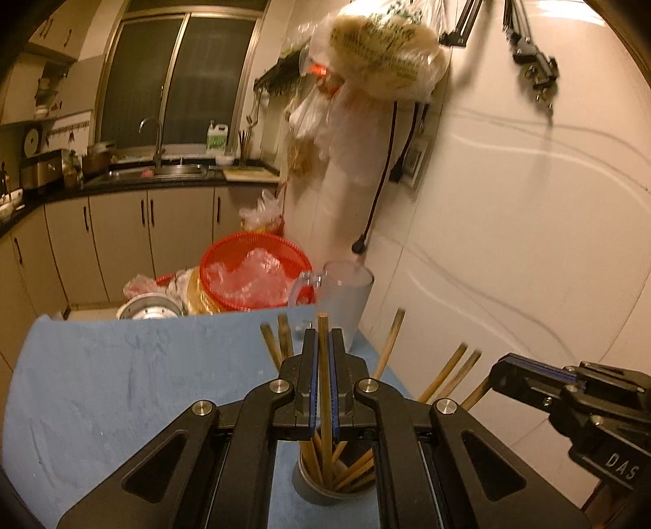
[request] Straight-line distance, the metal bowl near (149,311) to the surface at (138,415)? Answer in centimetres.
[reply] Close to 54.3 cm.
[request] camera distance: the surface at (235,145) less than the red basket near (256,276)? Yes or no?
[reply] no
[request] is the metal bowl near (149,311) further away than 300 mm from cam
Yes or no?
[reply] yes
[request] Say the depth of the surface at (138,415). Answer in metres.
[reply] Around 0.218 m.
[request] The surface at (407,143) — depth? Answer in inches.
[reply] Estimated at 17.6 in.
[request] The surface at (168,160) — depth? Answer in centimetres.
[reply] 129.8 cm from the camera.
